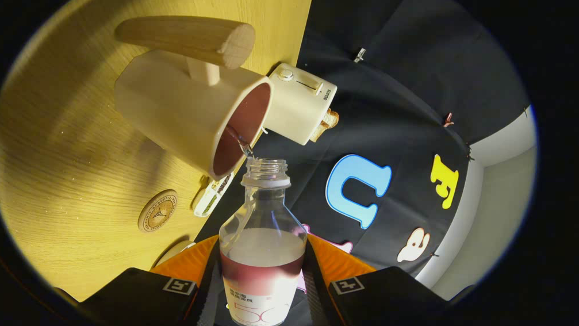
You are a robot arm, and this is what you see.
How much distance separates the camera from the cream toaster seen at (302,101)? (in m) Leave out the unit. 0.378
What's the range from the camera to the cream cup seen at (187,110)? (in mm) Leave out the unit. 76
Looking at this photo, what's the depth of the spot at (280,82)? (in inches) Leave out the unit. 14.7
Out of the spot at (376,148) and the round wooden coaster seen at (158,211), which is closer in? round wooden coaster seen at (158,211)
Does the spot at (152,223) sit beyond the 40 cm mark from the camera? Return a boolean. false
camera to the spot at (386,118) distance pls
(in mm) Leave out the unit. 880
